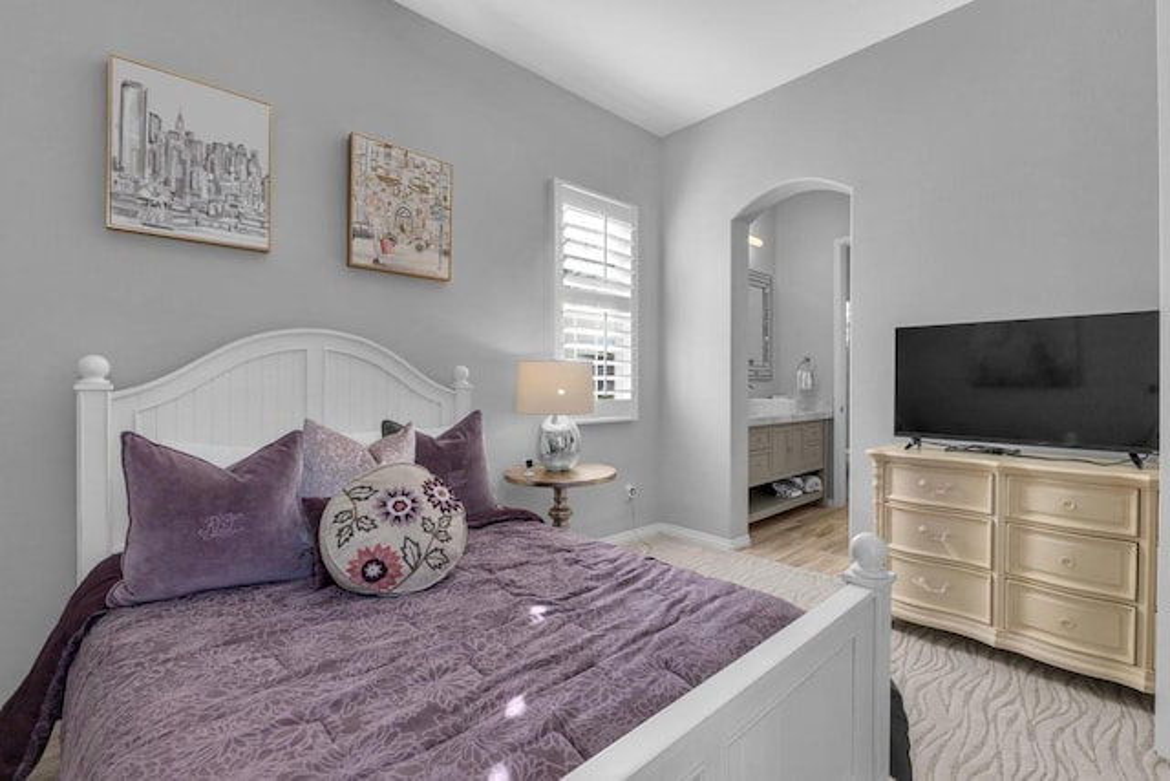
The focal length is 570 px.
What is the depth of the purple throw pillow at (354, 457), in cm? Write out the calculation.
Edges: (301, 458), (414, 458)
Actual span: about 38.2 cm
Span in the image = 414 - 301 = 113 px
Distance = focal length * actual span / span in the image = 570 * 38.2 / 113 = 192.7 cm
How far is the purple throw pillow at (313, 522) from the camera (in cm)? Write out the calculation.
Edges: (315, 497), (319, 588)
Actual span: about 26.7 cm
Span in the image = sqrt((319 - 315)^2 + (588 - 497)^2) = 91 px
Distance = focal length * actual span / span in the image = 570 * 26.7 / 91 = 167.2 cm
